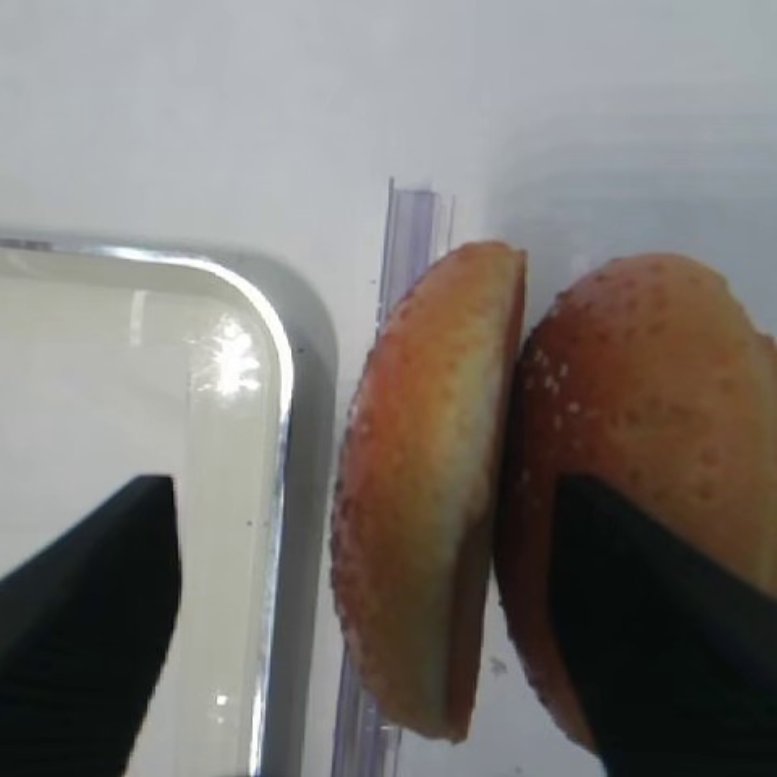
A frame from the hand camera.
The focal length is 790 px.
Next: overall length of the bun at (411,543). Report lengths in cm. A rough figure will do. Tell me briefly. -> Looks like 8 centimeters.
